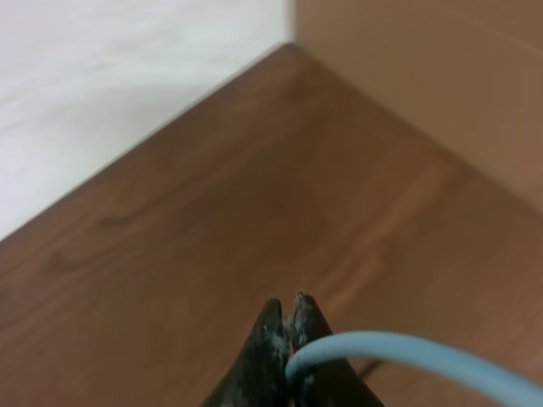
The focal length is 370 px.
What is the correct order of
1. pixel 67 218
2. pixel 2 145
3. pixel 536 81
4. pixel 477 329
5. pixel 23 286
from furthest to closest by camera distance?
1. pixel 67 218
2. pixel 23 286
3. pixel 2 145
4. pixel 477 329
5. pixel 536 81

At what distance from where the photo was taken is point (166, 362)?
0.389 m

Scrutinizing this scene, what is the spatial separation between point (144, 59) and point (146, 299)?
11.37 inches

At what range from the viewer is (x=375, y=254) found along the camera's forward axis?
0.420m

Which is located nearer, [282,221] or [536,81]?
[536,81]

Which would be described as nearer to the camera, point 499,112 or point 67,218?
point 499,112

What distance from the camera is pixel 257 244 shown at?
0.440 meters

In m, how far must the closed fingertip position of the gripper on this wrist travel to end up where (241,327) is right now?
0.321

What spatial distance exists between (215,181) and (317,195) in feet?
0.443

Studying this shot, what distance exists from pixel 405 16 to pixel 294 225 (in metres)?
0.270

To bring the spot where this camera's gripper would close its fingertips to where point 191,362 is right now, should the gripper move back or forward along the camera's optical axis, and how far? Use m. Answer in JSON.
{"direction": "forward", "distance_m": 0.291}

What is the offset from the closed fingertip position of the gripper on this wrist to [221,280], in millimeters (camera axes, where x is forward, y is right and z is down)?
(329, -60, 54)

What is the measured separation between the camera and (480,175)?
0.452 meters

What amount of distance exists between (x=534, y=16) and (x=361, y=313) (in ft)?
1.058

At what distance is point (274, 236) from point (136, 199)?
191 millimetres

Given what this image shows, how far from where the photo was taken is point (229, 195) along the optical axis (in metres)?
0.476

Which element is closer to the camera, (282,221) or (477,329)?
(477,329)

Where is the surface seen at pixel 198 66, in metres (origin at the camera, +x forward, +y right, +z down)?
(0.521, -0.103, -0.195)

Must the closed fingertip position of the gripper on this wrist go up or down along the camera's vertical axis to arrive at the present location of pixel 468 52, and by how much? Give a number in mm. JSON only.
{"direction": "up", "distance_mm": 193}

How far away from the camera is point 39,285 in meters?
0.441

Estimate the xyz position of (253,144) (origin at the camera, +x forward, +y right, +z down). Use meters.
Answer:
(0.509, -0.024, -0.082)

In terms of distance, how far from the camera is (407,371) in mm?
361

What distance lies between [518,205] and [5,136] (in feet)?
1.918

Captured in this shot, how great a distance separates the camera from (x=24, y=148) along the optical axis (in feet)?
1.364

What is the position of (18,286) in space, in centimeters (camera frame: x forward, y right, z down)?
(44.3, -30.1, 9.9)

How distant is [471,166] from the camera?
458 millimetres

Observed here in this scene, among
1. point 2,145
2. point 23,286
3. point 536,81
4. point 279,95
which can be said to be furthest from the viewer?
point 279,95
